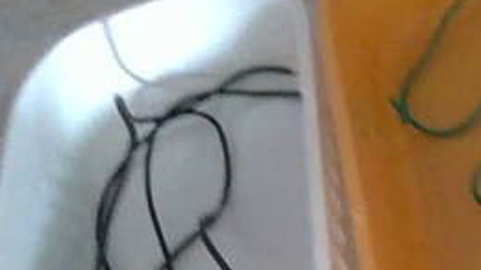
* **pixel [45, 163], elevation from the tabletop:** 4 cm
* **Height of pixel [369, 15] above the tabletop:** 4 cm
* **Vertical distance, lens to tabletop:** 30 cm
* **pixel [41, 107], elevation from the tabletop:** 6 cm
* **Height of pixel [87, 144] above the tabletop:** 2 cm
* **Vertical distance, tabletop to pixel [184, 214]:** 0 cm
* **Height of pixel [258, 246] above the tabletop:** 0 cm
